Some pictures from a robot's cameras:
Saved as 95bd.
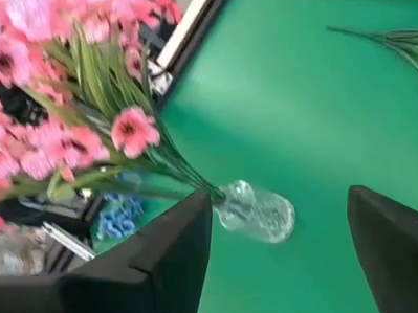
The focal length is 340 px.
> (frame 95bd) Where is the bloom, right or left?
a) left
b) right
a
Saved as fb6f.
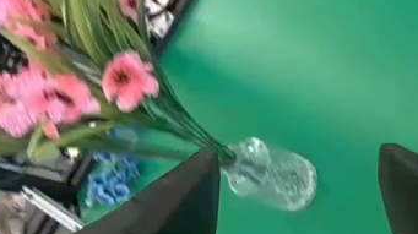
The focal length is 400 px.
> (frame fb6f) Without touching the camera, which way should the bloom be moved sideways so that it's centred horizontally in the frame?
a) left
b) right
b
